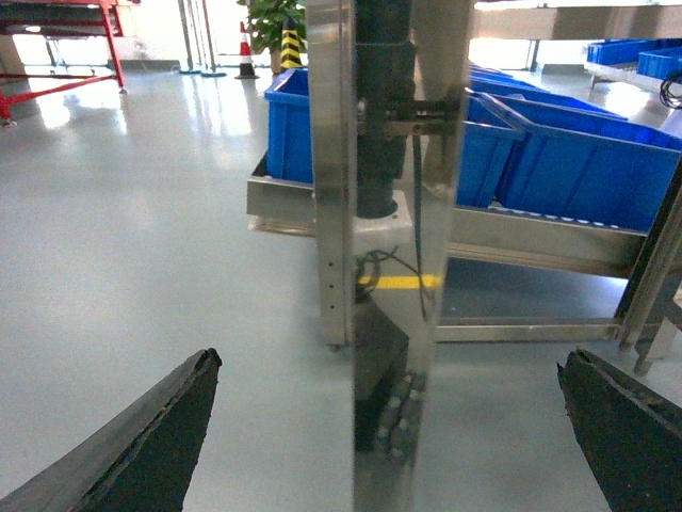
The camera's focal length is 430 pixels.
Q1. Say how far the surface at (595, 414) is from the surface at (627, 353).
A1. About 1010 mm.

Q2. How far are the surface at (197, 410) and the surface at (580, 166) from each other?
A2. About 899 mm.

Q3. I want to know how far the surface at (197, 410) is from the camera.
A3. About 91 mm.

Q4. Could you estimate how far the surface at (595, 414) is from the camera?
A4. About 87 mm.

Q5. what is distance between the surface at (336, 269) and the surface at (545, 162)
A5. About 449 mm.

Q6. What's the distance to the surface at (580, 166) from the camera position?
A6. About 818 mm.

Q7. From where this photo was taken, how far away is the surface at (627, 353)?
A7. About 916 mm.

Q8. Distance of the surface at (545, 162) from the lens?
A8. About 812 mm.

